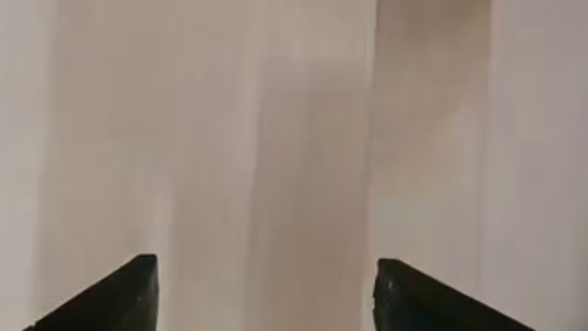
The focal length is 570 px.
The point at (94, 196) lies at roughly 9.7in from the camera.
The camera is separated from the point at (326, 85) by 10.2in.
Measured from the camera, the point at (176, 316) is 9.6in away.
The range from the camera to the point at (523, 201) is 10.2in.
The picture puts the point at (115, 108) at a depth of 9.9in.
